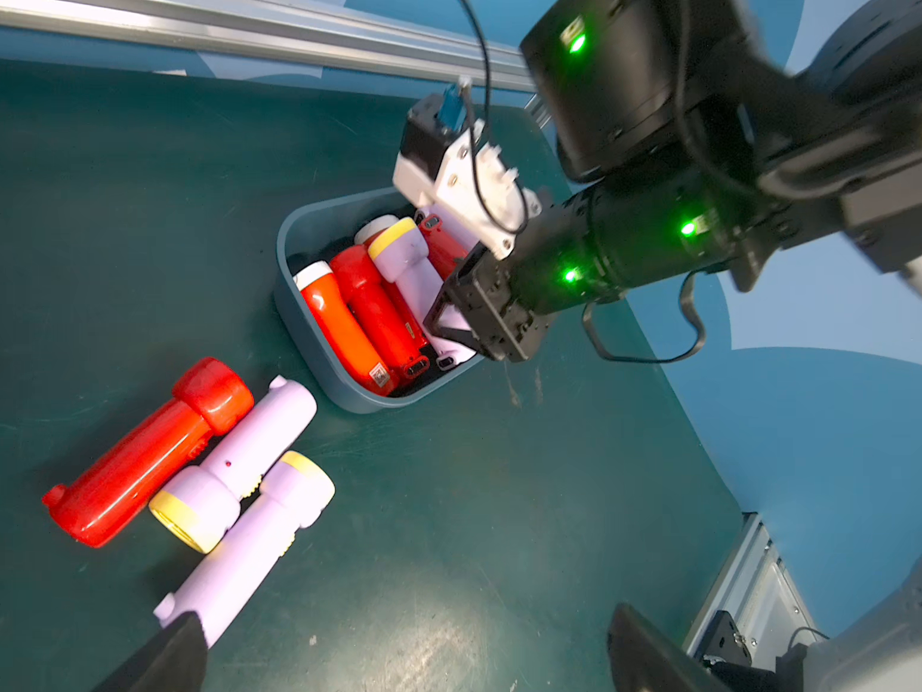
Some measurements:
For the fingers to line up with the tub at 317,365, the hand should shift seventy millimetres to the left.
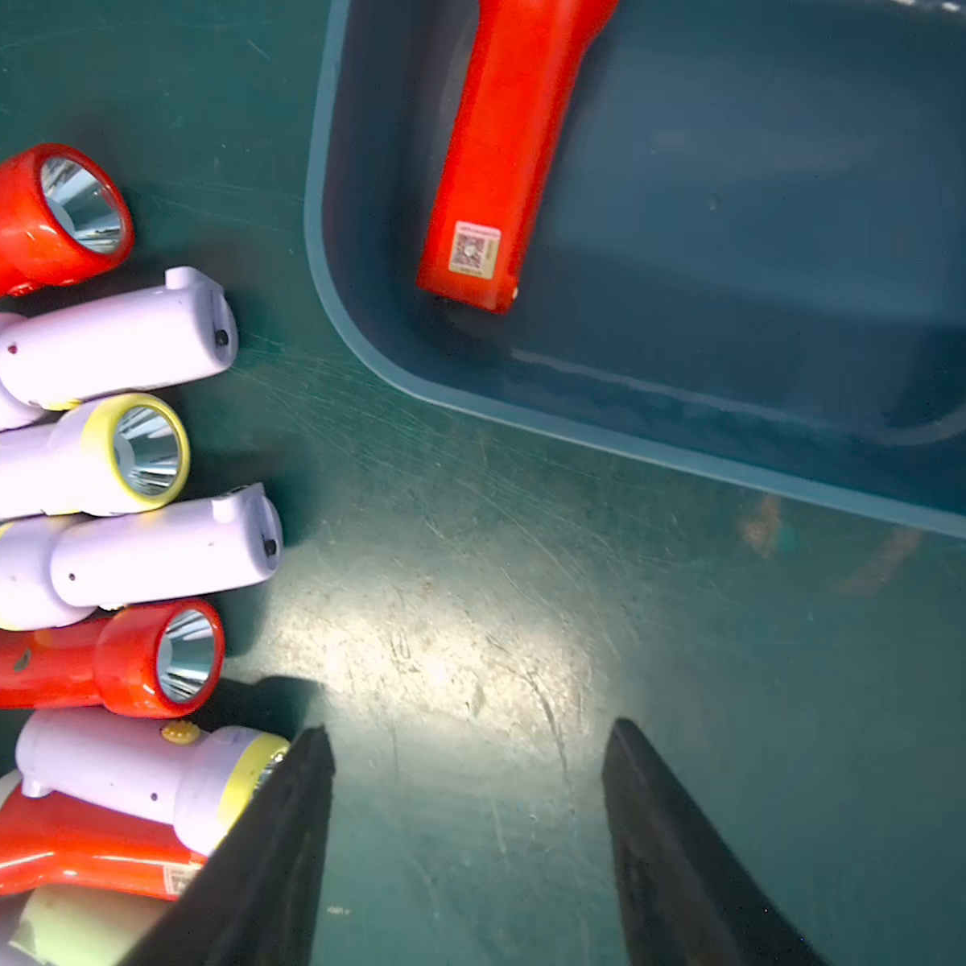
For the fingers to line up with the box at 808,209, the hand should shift one hundred twenty-seven millimetres to the right.
